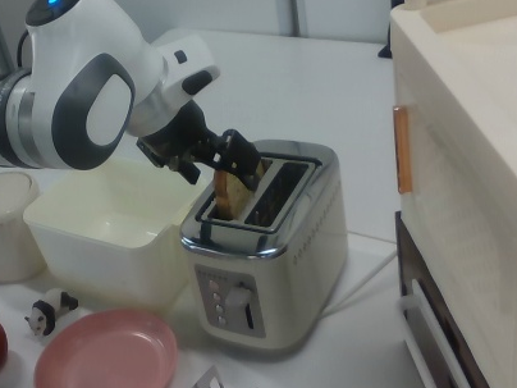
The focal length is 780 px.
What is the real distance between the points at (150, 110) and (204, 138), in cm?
9.3
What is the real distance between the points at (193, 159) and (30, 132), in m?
0.240
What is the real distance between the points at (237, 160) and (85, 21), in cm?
25.4
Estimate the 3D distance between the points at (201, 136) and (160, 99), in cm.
8.7
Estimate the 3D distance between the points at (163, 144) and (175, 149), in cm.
1.7
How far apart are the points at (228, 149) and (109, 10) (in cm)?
21.4
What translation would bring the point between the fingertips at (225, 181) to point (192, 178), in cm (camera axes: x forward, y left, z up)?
2.0, 4.1, 0.3
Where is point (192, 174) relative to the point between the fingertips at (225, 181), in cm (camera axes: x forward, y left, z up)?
2.0, 4.1, 0.8
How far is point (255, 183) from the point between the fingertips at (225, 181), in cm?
5.6
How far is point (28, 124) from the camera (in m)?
0.728
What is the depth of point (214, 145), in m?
0.883
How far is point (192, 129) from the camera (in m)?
0.861
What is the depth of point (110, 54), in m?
0.750
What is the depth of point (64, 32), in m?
0.721
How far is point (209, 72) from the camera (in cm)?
81.4
